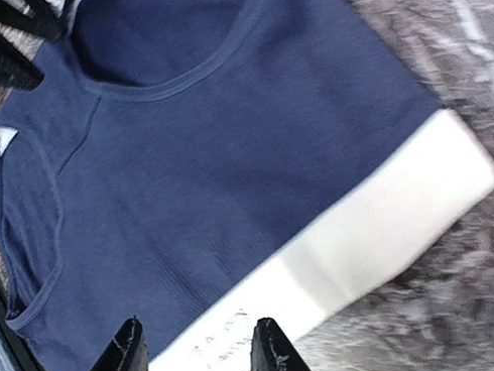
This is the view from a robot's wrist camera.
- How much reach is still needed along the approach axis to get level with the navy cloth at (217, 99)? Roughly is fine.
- 4 in
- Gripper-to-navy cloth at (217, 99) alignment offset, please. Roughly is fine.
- right by 0 in; up by 2 in
